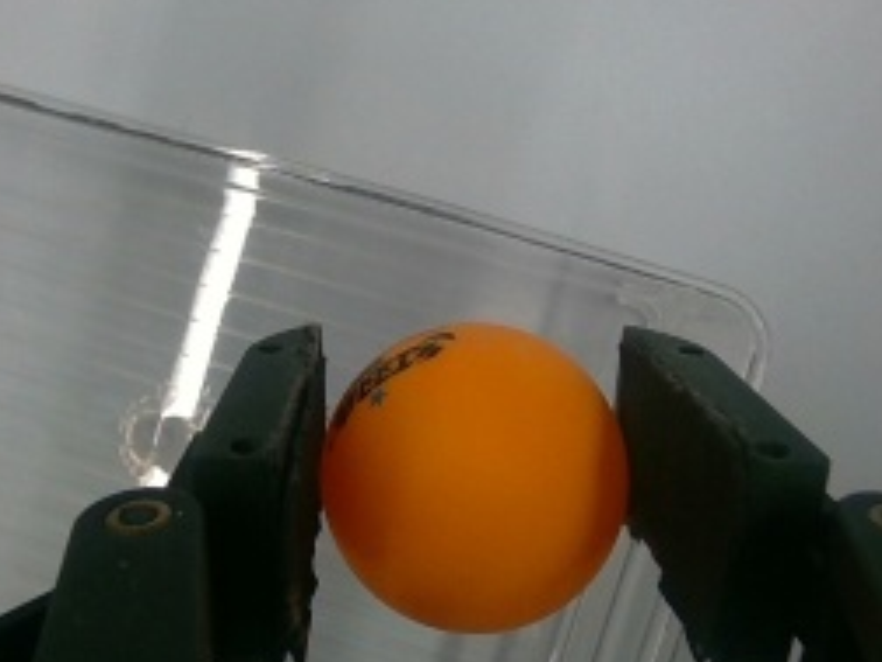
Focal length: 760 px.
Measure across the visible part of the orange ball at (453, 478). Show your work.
True size ≈ 3.3 cm
Opposite edges: (323, 478), (628, 478)
Size in the image = 628 - 323 = 305 px
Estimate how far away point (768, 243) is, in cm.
20.0
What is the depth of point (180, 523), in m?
0.066
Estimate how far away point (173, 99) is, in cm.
21.7
